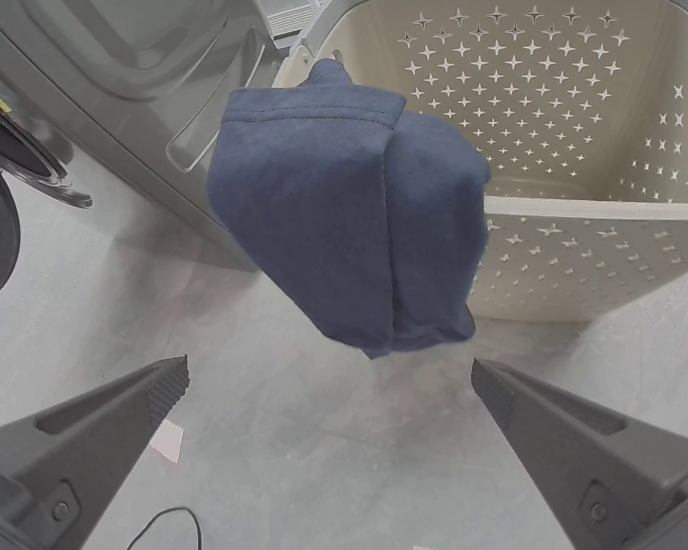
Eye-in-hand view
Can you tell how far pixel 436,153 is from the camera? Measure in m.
The depth is 0.121 m.
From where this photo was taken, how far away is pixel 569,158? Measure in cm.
37.5 cm from the camera.
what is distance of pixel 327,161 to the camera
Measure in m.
Roughly 0.126 m.
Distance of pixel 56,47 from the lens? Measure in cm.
Looks like 15.5 cm.
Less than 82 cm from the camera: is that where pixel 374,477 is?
yes
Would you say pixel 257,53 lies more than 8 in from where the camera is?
yes
